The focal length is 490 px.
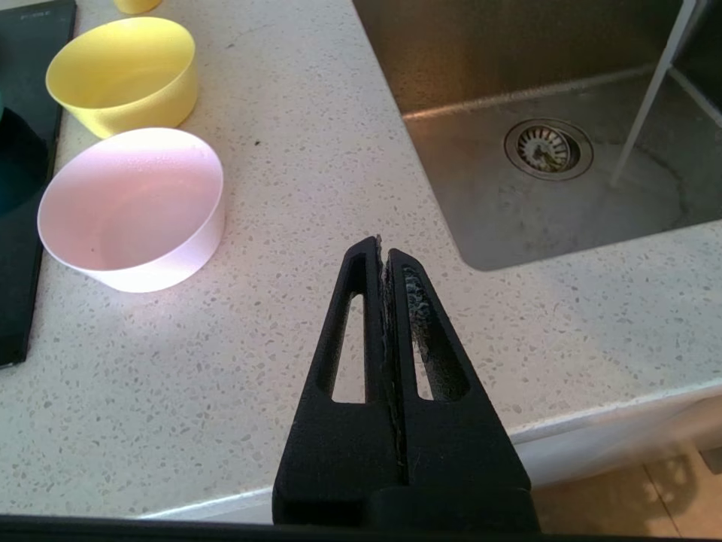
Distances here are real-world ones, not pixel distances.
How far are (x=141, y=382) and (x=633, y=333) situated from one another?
0.991ft

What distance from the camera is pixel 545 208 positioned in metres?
0.608

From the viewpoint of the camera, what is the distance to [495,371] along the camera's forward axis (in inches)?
11.67

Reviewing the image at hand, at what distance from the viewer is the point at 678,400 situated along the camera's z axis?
292mm

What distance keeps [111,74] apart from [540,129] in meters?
0.534

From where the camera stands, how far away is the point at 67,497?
257 mm

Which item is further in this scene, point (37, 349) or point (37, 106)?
point (37, 106)

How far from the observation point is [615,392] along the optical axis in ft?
0.944

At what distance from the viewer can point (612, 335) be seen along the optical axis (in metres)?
0.307

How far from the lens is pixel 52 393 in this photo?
28.8cm

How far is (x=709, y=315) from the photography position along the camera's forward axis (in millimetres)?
310

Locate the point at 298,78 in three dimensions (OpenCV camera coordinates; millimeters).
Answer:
(-57, -177, 450)

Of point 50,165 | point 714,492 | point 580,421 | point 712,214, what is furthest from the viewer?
point 714,492

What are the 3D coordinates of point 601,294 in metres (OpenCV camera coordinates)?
(0.153, 0.015, 0.321)

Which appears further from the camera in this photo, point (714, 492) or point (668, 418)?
point (714, 492)

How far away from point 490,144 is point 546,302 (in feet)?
1.322

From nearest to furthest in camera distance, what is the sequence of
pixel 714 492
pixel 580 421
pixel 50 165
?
pixel 580 421 < pixel 50 165 < pixel 714 492

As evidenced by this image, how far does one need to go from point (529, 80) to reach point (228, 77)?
1.504ft

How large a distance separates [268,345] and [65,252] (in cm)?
15.5

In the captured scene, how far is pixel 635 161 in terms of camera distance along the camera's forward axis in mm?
645

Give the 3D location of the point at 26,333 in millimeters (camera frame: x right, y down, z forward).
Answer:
(-218, 41, 306)

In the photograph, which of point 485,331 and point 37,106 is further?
point 37,106

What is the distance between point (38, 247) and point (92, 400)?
13.5 cm
